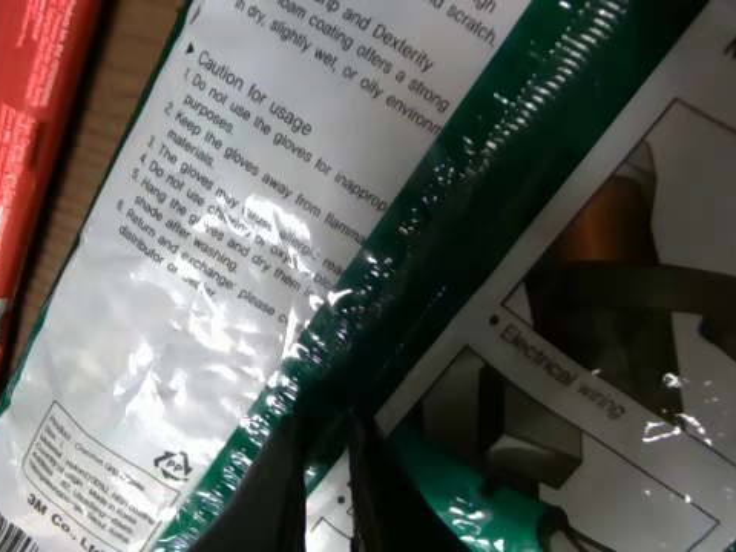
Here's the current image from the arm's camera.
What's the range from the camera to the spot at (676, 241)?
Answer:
The spot at (676, 241) sits 3.1 inches from the camera.
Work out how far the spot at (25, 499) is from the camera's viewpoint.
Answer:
Along the camera's viewing axis, the spot at (25, 499) is 4.4 inches out.
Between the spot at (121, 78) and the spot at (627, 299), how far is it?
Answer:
A straight line from the spot at (627, 299) to the spot at (121, 78) would be 4.1 inches long.
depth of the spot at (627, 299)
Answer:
In this image, the depth of the spot at (627, 299) is roughly 3.2 inches.
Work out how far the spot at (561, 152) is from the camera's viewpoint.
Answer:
The depth at the spot at (561, 152) is 3.1 inches.
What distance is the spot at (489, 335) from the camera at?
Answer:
Measured from the camera, the spot at (489, 335) is 3.4 inches away.
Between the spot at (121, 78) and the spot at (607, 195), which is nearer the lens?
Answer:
Of the spot at (607, 195) and the spot at (121, 78), nearest the camera position is the spot at (607, 195).
